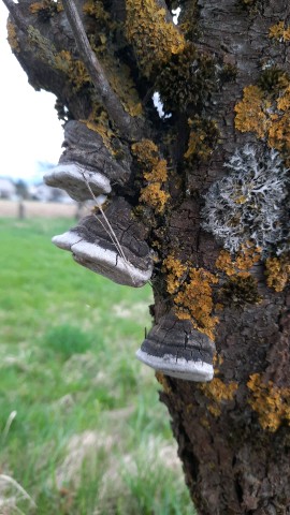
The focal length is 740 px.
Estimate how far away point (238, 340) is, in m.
0.585
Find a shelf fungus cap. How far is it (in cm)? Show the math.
Pixel: (107, 251)
Edge pixels: (73, 227), (151, 267)
Size in pixels = √((151 − 73)² + (267 − 227)²) = 88 px
Real size ≈ 6.3 cm
Distance from the camera = focal length × real size / size in pixels = 740 × 6.3 / 88 = 53.0 cm
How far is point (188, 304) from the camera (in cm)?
57.0
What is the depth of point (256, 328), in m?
0.581
